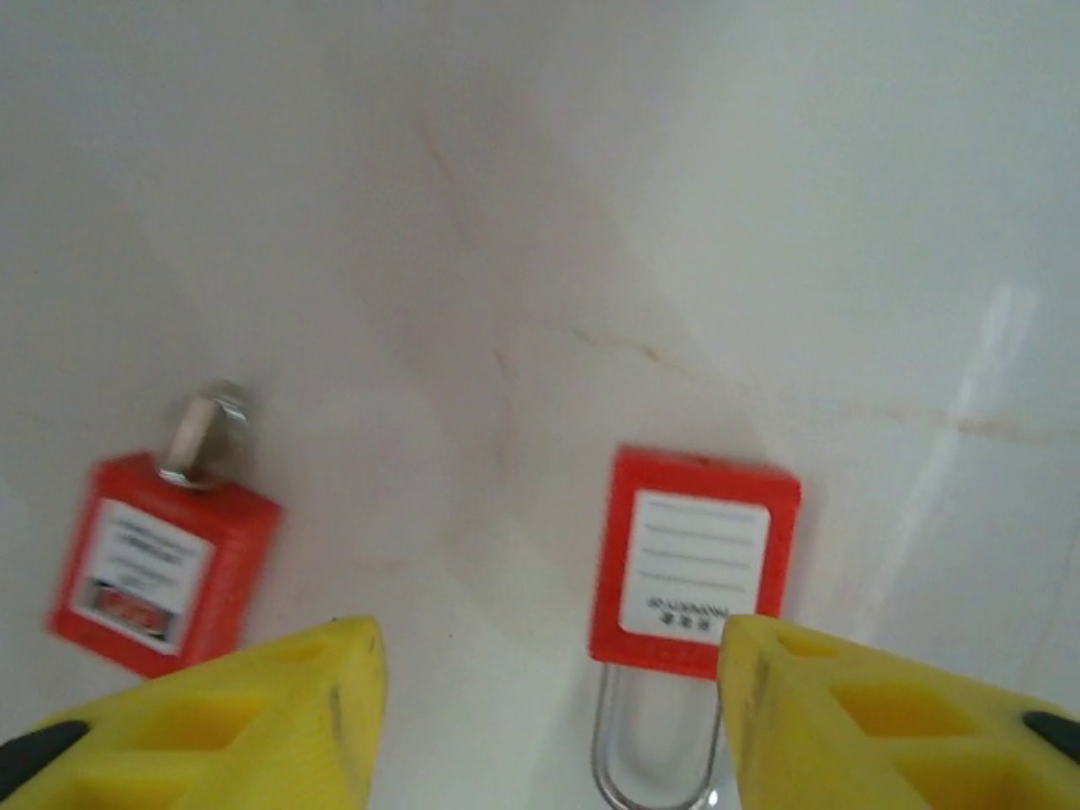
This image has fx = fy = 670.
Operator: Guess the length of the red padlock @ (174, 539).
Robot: 2.8 inches
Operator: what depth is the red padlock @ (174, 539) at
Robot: 5.8 inches
